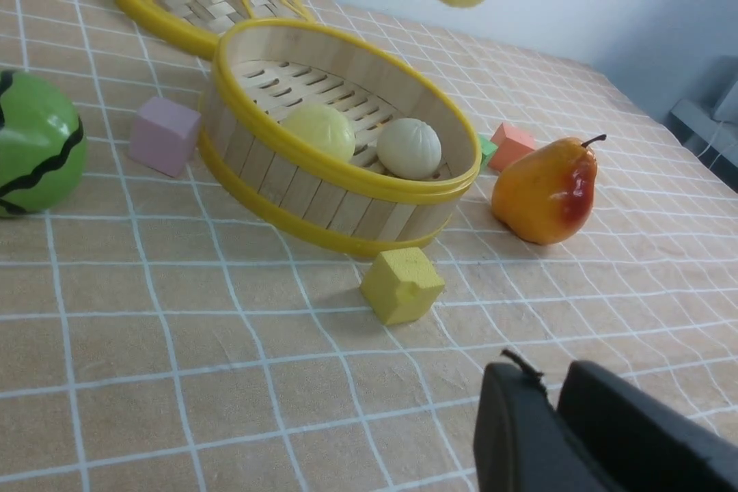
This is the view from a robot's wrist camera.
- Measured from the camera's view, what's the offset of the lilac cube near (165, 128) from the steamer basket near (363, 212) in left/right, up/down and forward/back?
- left by 13.0 centimetres, up by 5.4 centimetres and back by 1.3 centimetres
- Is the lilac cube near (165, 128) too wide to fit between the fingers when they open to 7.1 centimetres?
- no
